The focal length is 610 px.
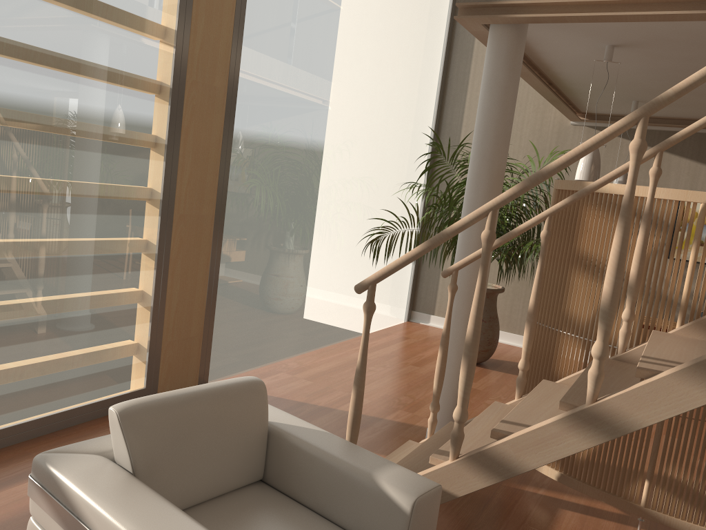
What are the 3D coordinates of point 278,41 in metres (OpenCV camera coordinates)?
(-0.52, -1.56, 4.27)

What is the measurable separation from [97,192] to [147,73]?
710 mm

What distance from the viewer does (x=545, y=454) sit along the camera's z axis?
2.02 metres

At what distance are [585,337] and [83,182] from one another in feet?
8.70

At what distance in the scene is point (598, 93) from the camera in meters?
5.04

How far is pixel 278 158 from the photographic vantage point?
4489 mm

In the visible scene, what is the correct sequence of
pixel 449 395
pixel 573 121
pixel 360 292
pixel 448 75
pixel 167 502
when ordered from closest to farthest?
pixel 167 502
pixel 360 292
pixel 449 395
pixel 573 121
pixel 448 75

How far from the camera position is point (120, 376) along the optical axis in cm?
353

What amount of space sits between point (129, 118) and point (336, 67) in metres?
2.15

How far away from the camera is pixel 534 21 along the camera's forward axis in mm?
3075

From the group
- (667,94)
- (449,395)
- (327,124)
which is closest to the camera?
(667,94)

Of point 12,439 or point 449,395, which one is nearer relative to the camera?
point 12,439

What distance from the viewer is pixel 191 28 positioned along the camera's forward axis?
3.54 m

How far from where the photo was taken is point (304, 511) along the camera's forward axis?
79.0 inches

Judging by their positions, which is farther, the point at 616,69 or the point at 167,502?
the point at 616,69

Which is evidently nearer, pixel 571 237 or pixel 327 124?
pixel 571 237

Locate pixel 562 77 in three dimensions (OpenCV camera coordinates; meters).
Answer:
(1.59, -1.41, 4.62)

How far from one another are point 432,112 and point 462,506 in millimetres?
4754

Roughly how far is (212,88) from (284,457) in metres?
2.48

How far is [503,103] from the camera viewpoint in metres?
3.24

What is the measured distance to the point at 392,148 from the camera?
607cm

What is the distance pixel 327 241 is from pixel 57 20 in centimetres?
287

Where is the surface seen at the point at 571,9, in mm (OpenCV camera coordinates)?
(1062, -1240, 2967)
